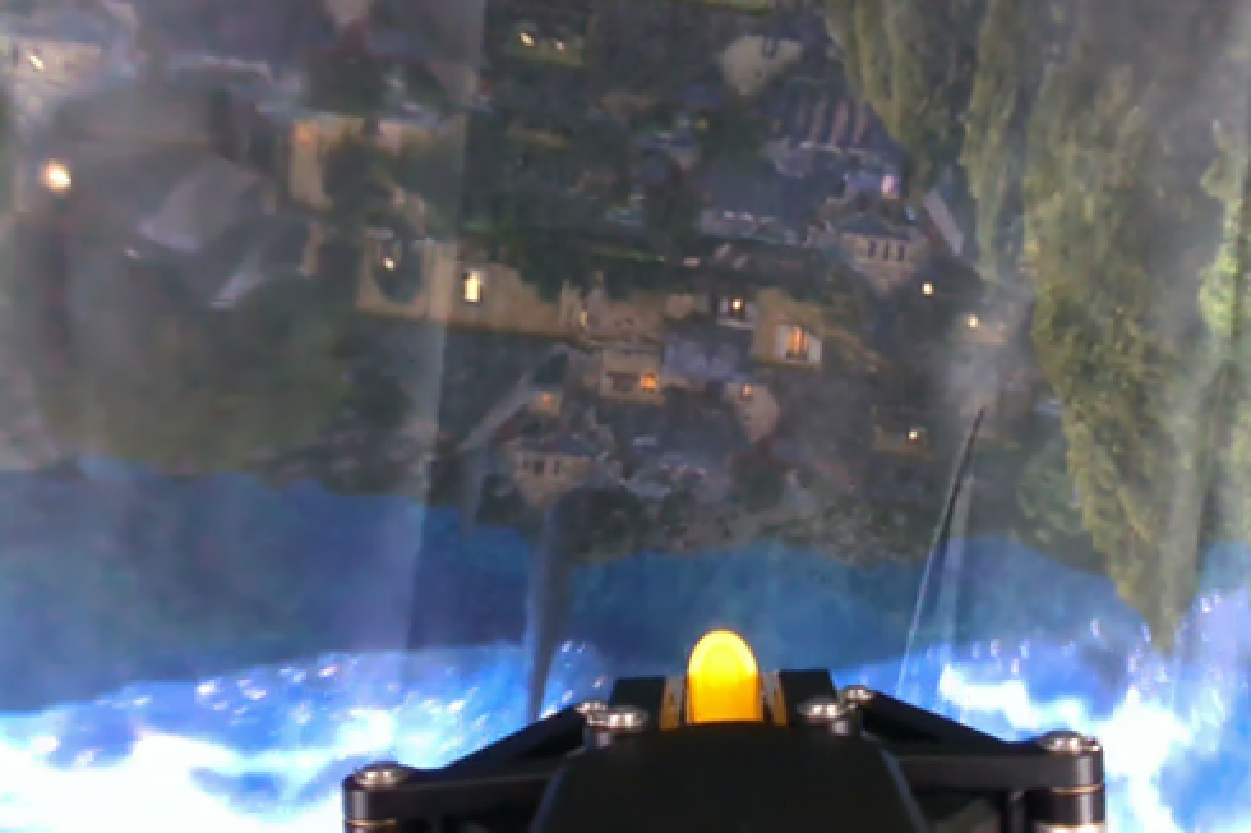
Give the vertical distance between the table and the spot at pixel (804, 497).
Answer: 0.0 cm
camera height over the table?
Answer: 30.0 cm
